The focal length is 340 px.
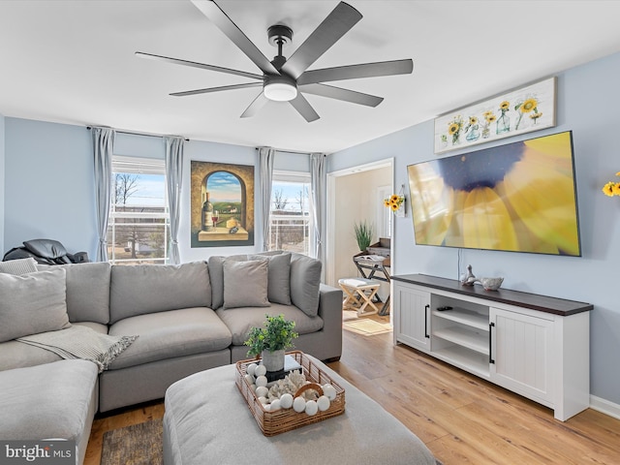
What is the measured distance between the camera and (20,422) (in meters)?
1.37

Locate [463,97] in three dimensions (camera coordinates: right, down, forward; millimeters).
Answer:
(1411, -1242, 3084)

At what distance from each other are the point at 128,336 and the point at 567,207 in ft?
10.8

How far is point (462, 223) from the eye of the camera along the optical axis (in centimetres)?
324

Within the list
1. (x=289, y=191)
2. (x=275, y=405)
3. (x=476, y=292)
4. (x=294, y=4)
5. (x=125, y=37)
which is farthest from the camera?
(x=289, y=191)

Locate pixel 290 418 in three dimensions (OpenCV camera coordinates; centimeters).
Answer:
(-8, 77, 138)

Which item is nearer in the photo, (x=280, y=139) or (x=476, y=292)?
(x=476, y=292)

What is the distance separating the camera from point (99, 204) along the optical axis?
4.09 metres

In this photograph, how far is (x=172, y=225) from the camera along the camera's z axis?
4.47m

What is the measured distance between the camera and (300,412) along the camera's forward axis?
1.40 meters

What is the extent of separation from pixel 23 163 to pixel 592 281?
553cm

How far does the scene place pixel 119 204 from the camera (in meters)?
4.37

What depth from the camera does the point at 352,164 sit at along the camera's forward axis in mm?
5074

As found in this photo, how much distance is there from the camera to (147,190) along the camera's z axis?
4496mm

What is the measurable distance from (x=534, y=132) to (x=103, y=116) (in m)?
4.22

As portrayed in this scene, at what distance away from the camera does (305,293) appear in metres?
3.04

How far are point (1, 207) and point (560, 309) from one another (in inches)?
207

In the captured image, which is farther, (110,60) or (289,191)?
(289,191)

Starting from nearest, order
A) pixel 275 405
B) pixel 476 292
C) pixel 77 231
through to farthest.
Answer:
1. pixel 275 405
2. pixel 476 292
3. pixel 77 231

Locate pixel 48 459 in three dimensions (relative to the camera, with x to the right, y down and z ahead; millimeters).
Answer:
(-1056, 919, 1357)

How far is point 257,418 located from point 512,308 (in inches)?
82.6

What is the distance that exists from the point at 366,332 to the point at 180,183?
310cm

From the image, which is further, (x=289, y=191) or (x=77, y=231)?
(x=289, y=191)
